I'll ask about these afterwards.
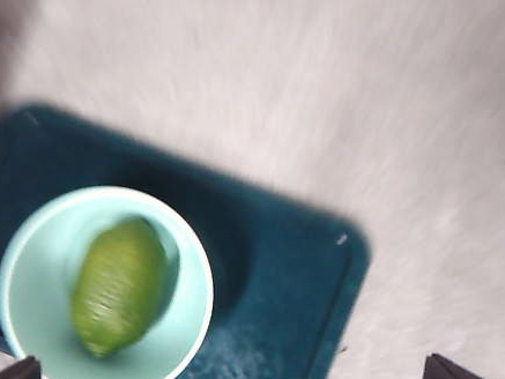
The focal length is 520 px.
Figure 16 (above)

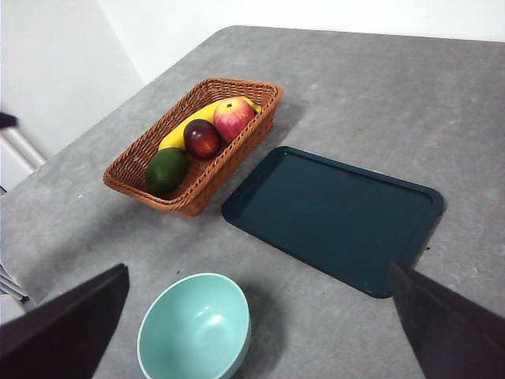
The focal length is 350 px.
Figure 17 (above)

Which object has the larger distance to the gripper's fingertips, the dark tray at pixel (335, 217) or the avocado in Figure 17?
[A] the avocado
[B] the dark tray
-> [A] the avocado
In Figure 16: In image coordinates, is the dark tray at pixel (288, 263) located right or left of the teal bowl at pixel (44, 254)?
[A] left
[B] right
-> [B] right
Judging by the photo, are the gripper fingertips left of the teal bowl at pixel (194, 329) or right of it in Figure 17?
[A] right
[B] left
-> [A] right
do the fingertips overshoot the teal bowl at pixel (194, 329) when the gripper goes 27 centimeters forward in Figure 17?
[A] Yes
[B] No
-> [A] Yes
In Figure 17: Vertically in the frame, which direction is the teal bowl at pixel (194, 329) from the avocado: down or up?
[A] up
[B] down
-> [B] down
